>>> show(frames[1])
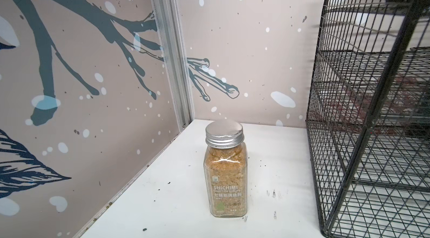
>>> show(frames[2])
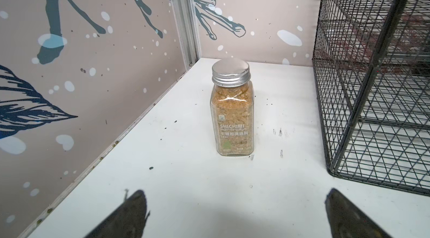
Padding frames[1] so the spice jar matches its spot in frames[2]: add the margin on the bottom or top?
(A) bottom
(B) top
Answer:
A
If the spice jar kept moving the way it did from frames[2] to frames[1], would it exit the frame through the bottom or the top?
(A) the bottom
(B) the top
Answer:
A
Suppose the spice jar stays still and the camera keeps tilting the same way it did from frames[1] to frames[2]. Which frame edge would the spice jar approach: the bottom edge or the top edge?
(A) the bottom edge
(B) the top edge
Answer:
B
